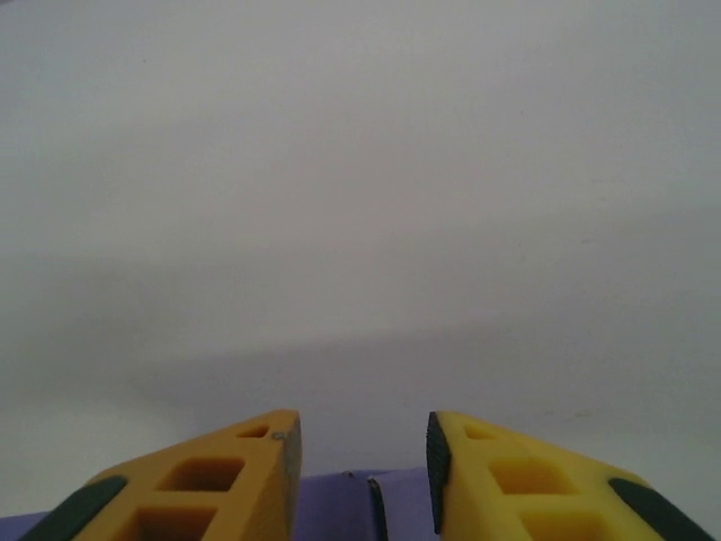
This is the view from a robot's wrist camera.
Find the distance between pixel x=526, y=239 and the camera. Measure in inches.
8.6 inches

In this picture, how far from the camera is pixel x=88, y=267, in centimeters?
31.9 centimeters

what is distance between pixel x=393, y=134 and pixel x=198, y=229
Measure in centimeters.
14.3 centimeters

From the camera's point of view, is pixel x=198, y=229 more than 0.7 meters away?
no

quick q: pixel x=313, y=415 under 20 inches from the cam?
yes

